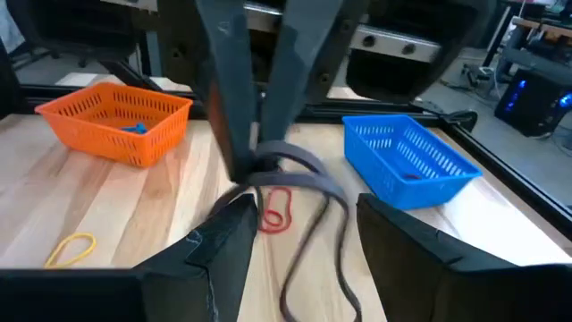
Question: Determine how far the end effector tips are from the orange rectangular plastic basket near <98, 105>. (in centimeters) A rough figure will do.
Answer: 43 cm.

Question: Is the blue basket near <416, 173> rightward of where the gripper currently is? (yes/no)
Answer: Yes.

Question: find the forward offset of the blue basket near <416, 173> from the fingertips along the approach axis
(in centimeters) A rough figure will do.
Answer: 28 cm.

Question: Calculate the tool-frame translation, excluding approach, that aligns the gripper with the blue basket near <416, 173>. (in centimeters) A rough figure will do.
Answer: 18 cm to the right, then 11 cm down.

